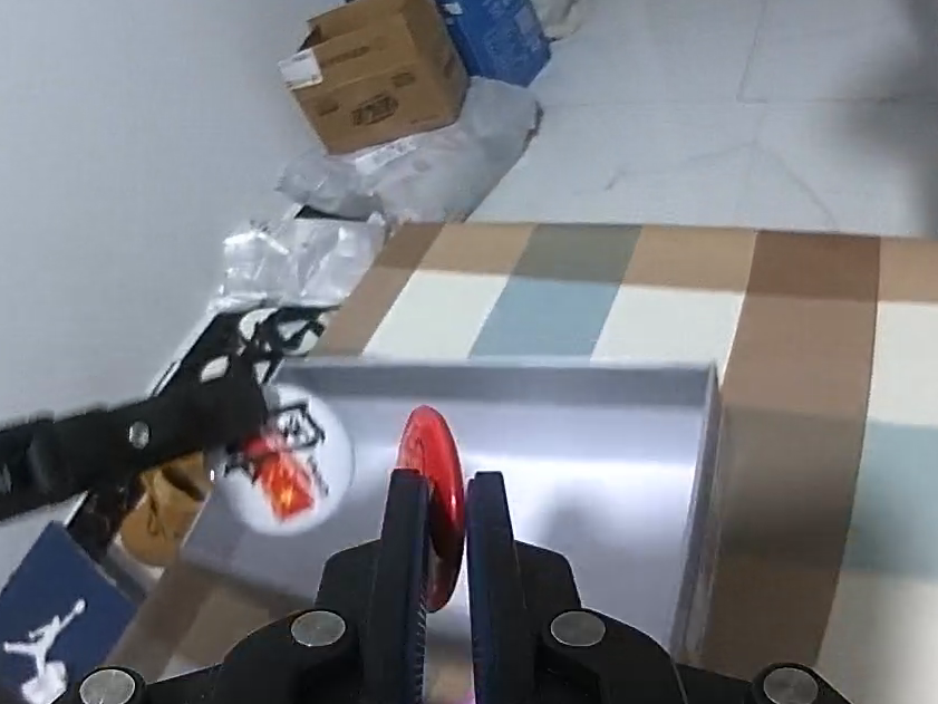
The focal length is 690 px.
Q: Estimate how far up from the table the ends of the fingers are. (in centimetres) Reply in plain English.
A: The tips are 12.4 cm up.
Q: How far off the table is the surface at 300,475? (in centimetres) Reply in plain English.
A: It's 10.4 cm up.
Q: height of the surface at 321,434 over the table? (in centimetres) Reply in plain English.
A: Its height is 10.3 cm.
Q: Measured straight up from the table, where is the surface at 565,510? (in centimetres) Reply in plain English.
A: Its height is 0.0 cm.
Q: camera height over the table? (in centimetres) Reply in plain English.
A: It's 23.1 cm up.
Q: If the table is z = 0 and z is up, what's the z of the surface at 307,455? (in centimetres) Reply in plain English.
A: Its height is 10.4 cm.
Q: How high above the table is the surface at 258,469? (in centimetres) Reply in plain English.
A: It's 11.1 cm up.
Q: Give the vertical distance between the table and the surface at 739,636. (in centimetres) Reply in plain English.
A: It's 0.0 cm up.
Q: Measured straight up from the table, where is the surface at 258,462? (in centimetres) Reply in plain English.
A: It's 11.1 cm up.
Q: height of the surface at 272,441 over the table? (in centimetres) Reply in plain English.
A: Its height is 11.1 cm.
